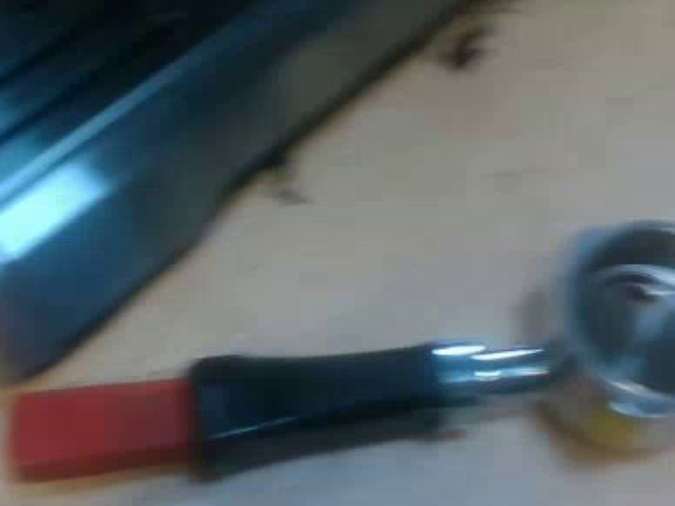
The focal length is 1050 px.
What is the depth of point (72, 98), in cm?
28.4
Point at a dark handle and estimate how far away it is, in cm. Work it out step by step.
Pixel: (265, 409)
Edge pixels: (197, 419), (435, 373)
Size in the image = sqrt((435 - 197)^2 + (419 - 373)^2) = 242 px
Physical size ≈ 6.7 cm
Distance from the camera = focal length * physical size / size in the image = 1050 * 6.7 / 242 = 29.1 cm
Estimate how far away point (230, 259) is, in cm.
33.4
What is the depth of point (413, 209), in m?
0.346
